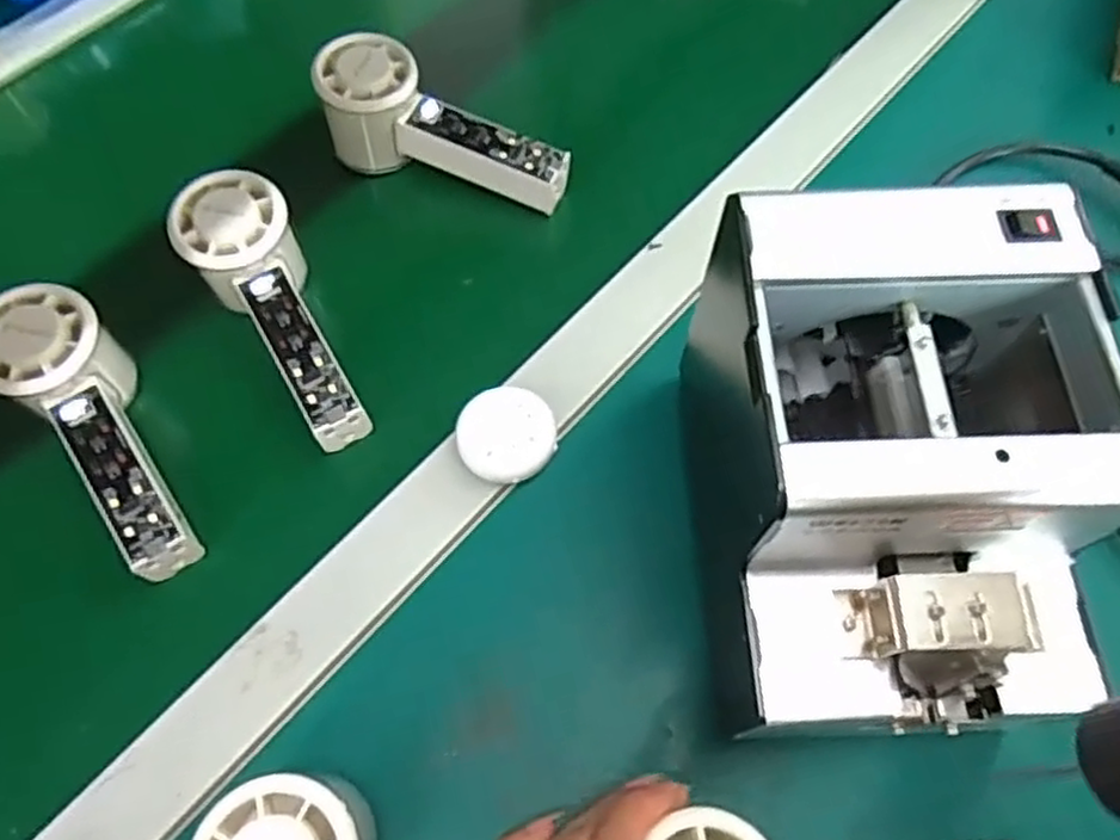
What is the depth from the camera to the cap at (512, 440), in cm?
40.7
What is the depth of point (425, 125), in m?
0.460
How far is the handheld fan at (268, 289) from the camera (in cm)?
42.1
